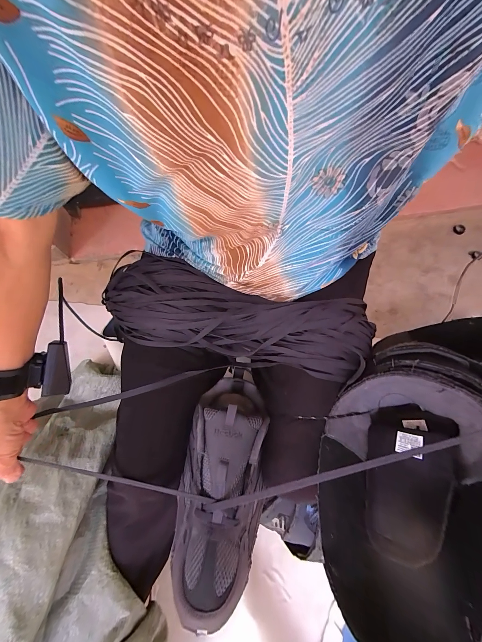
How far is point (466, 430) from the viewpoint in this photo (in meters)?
0.268

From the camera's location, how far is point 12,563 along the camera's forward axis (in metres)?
0.346

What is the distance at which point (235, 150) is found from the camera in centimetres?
18.6

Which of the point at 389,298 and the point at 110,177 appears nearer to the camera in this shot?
the point at 110,177

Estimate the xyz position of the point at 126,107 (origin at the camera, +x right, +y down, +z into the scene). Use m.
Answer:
(-0.074, -0.139, 0.161)

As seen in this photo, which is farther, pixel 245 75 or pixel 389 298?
pixel 389 298

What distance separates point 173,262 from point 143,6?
226 millimetres

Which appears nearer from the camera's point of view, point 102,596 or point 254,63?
point 254,63

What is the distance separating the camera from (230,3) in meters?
0.116

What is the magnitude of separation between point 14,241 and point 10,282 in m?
0.042

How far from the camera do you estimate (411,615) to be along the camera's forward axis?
19.9 centimetres

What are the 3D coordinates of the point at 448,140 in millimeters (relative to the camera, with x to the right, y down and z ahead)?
(163, -142, 195)

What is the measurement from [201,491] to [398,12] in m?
0.407

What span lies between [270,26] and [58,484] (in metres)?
0.585

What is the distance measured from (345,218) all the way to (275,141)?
91 mm

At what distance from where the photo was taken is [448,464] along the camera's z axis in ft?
0.830

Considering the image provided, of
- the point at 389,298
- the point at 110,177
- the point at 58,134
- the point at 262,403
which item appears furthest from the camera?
the point at 389,298

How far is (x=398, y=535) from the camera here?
0.793 ft

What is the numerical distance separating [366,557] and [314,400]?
0.153 metres

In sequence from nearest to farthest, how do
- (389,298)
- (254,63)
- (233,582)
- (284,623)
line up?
(254,63), (233,582), (284,623), (389,298)

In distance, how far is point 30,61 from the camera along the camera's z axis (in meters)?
0.143

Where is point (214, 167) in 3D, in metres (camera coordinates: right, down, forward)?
(-0.022, -0.125, 0.201)

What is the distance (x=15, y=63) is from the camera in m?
0.141
